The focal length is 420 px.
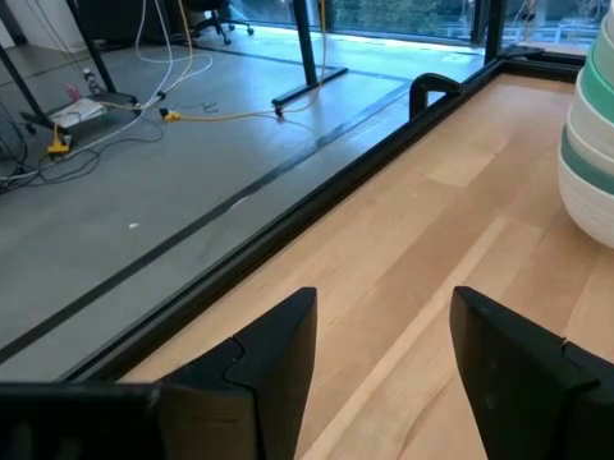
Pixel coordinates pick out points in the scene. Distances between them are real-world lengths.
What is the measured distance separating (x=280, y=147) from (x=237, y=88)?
1.18 m

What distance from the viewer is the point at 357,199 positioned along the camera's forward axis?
439 millimetres

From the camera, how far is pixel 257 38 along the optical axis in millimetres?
4546

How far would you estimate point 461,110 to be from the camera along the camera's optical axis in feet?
1.87

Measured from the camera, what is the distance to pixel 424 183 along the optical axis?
443 mm

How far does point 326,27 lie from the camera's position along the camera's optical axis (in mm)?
4043

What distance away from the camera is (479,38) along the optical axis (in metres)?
3.36

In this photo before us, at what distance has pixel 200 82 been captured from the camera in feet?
12.15

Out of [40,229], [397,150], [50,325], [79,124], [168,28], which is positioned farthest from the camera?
[168,28]

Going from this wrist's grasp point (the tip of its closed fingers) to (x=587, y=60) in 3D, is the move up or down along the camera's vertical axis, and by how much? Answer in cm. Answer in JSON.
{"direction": "up", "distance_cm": 14.2}

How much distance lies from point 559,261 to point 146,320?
0.34m

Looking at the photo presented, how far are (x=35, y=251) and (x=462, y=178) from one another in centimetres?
224.2

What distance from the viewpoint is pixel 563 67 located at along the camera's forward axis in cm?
61.9

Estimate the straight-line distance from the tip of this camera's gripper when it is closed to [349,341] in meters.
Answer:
0.20

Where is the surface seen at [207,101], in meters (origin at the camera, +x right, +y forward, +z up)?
(-0.763, 3.329, 1.004)

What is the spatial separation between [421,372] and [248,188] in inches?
80.40

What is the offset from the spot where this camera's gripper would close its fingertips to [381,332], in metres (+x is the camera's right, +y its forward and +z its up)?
(0.035, 0.195, -0.056)

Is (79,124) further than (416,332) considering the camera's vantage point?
Yes

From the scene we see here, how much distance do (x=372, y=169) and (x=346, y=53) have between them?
370.6 cm

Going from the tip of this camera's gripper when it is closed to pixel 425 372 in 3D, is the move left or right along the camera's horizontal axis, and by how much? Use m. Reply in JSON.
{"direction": "right", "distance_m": 0.059}

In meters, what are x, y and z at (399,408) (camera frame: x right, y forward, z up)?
(0.059, 0.255, -0.113)

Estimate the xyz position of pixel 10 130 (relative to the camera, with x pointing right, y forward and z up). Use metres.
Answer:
(-1.858, 2.800, 0.626)

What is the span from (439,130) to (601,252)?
0.876 feet

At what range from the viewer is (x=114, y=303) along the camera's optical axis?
5.685 feet

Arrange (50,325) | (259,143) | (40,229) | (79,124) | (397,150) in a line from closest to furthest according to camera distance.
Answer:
(397,150) < (50,325) < (40,229) < (259,143) < (79,124)

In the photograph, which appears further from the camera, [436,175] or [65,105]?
[65,105]

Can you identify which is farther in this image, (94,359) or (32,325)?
(32,325)
